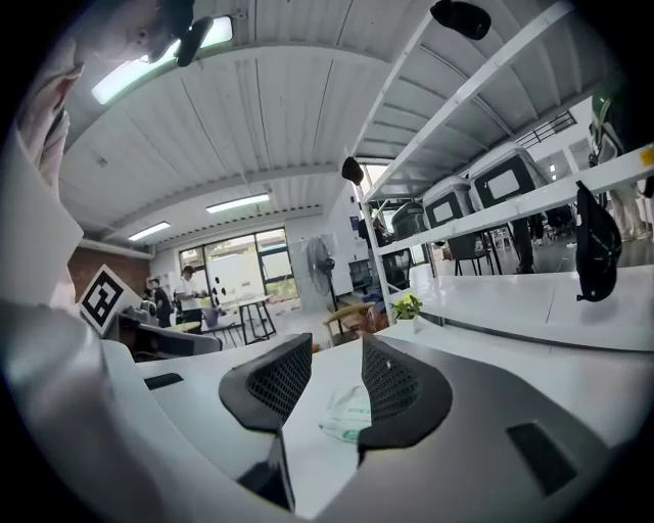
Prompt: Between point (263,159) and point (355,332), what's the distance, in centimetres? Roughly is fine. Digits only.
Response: 297

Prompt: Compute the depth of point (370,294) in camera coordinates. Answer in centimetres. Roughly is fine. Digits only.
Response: 167

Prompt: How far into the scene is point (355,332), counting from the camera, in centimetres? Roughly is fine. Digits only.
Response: 203

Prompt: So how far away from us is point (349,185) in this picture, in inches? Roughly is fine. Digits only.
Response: 190

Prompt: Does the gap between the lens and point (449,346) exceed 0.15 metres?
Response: yes

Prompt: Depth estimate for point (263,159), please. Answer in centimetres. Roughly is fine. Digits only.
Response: 205

